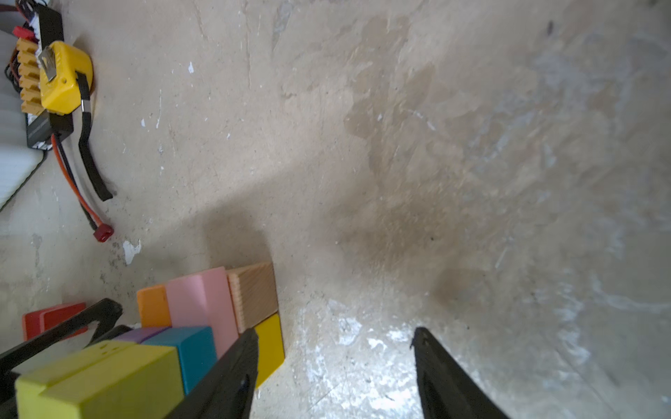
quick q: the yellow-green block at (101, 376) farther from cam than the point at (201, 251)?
no
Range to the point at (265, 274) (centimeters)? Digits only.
14.4
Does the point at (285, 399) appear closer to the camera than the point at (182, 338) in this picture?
no
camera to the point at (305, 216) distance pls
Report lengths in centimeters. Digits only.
14.1
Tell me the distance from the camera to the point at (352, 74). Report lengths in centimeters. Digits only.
12.8
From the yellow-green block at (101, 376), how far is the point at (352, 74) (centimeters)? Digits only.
15.9
